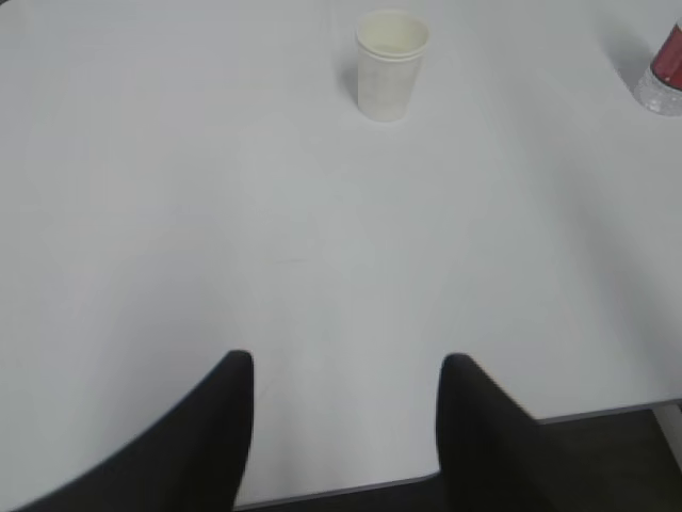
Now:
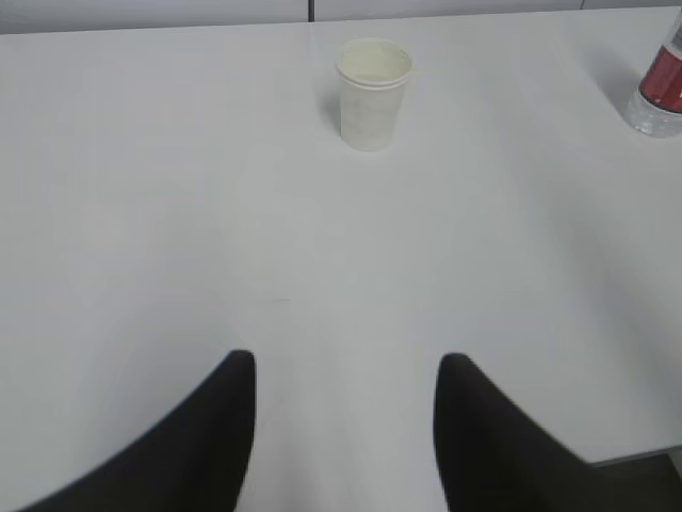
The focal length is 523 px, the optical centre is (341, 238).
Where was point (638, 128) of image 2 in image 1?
[647, 106]
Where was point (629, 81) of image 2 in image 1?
[641, 57]
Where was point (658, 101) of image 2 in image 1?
[667, 80]
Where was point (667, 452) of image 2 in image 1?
[649, 408]
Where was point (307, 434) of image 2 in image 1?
[321, 380]
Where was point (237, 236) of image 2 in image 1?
[257, 199]
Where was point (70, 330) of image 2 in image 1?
[105, 280]
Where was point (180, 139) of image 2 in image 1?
[203, 104]
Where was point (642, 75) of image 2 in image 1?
[653, 53]
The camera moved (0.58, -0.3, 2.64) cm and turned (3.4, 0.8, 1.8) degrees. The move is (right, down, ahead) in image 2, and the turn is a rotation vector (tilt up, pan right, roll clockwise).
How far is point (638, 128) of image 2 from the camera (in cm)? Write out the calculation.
Match in image 1: (647, 106)
Lens distortion: small
With the camera's turn undone = (647, 106) rotated by (-3.4, -0.8, -1.8) degrees = (630, 130)
Shift in x = 630 − 638 = -8 px, too small to triangulate
Depth by eye ≈ 54.7 cm
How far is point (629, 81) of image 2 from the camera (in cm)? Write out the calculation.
Match in image 1: (641, 57)
Lens distortion: small
With the camera's turn undone = (641, 57) rotated by (-3.4, -0.8, -1.8) degrees = (621, 83)
Shift in x = 621 − 629 = -8 px, too small to triangulate
Depth by eye ≈ 60.9 cm
